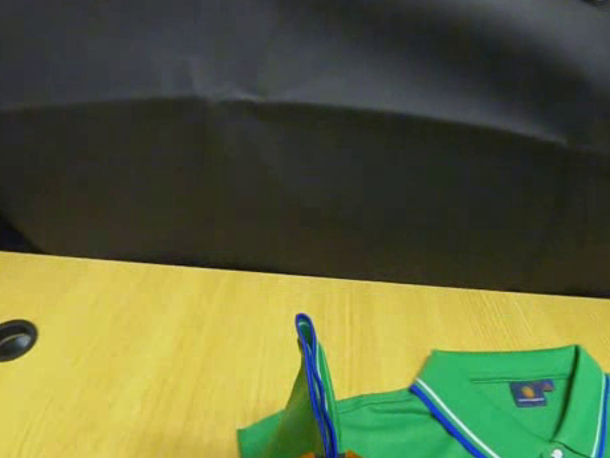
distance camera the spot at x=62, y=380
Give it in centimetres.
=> ~23.6 cm
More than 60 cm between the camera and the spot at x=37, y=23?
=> no
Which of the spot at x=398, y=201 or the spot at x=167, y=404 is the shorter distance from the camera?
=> the spot at x=167, y=404
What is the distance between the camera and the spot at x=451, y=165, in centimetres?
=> ~33.4 cm
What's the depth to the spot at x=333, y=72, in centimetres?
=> ~31.2 cm
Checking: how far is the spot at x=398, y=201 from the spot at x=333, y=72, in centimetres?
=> ~13.3 cm
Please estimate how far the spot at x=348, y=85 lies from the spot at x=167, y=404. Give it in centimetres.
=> ~28.6 cm
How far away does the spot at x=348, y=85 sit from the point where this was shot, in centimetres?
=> ~31.5 cm
